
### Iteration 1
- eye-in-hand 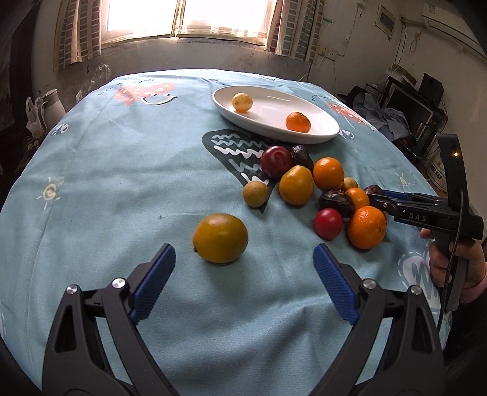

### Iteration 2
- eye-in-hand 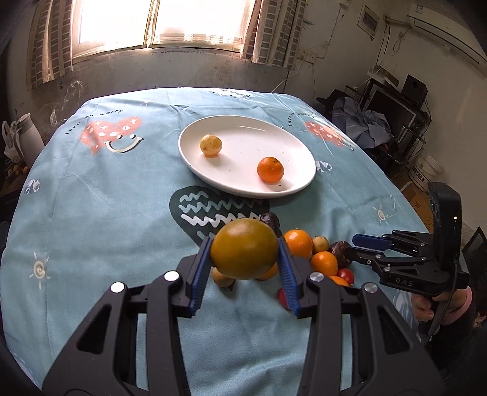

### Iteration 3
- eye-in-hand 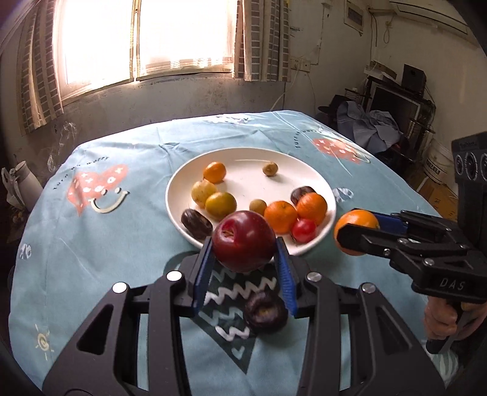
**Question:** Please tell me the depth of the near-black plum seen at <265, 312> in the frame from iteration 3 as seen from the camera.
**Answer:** Approximately 0.15 m

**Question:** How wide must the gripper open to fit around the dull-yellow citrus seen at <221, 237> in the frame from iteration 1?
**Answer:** Approximately 0.04 m

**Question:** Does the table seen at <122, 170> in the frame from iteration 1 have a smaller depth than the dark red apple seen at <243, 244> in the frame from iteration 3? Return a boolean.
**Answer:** False

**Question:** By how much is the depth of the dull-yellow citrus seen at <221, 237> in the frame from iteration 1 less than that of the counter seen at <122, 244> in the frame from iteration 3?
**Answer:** 0.08 m

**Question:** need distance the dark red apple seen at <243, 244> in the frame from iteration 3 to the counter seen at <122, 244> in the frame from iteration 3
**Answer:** Approximately 0.20 m

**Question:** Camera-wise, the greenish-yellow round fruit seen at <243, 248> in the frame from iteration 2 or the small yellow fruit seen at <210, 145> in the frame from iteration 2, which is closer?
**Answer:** The greenish-yellow round fruit

